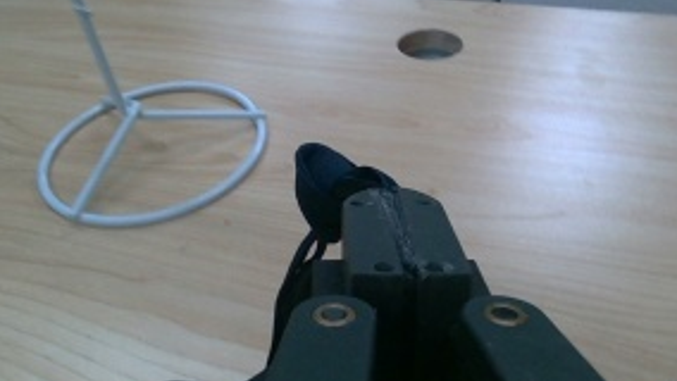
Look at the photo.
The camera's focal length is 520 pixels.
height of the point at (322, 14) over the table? 0 millimeters
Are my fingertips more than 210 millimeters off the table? Nope
